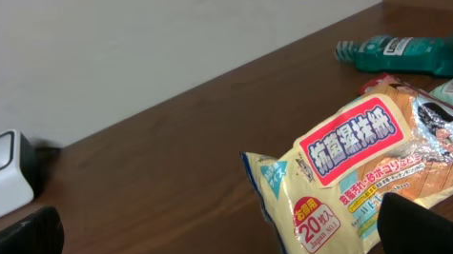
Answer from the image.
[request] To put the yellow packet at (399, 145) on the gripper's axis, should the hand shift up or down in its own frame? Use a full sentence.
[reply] To aim directly at the yellow packet at (399, 145), the end effector must shift, in its own frame, down.
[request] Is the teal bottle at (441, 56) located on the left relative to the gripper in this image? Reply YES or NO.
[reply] NO
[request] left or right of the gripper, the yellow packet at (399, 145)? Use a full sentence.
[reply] To grasp the yellow packet, the jaws have to slide right.
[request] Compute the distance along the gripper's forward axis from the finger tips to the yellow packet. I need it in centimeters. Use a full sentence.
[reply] The approach depth from the fingertips to the yellow packet is about 15.2 centimeters.
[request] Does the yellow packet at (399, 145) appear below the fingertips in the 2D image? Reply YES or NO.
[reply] NO.
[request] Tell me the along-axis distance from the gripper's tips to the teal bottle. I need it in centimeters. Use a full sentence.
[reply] The axial distance from the jaws to the teal bottle is 30.7 centimeters.
